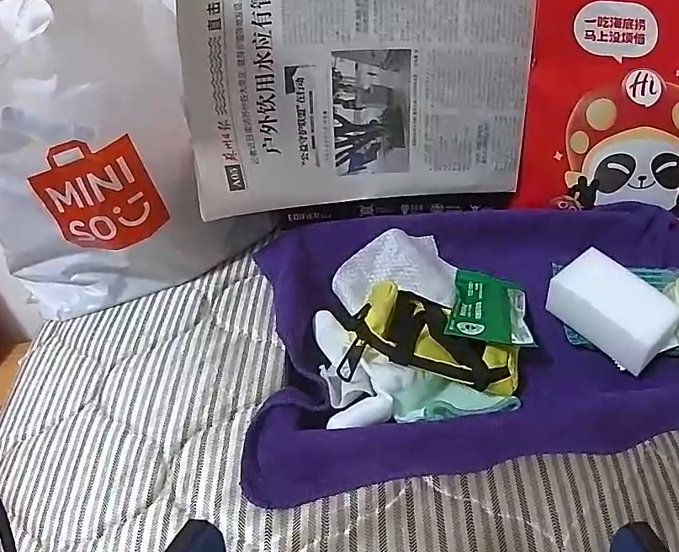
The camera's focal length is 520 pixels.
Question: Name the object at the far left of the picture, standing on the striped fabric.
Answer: a white plastic bag

Question: Estimate depth: the crumpled white tissue seen at (384, 262). (in mm) Just the number.
Answer: 371

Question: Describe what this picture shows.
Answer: A purple cloth holding a white block, a green packet, a yellow and black item and some pale cloths lies on a striped quilted surface, with a white bag, a newspaper and a red cartoon-printed item behind it.

Question: How far away does the red Haidilao paper bag seen at (644, 79) sit from the point where this was shot? (in mm) Just the number.
Answer: 360

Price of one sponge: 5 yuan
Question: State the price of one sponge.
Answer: One sponge costs 5 yuan.

Question: What's the camera's distance to the newspaper seen at (358, 87)? (in mm) Just the number.
Answer: 391

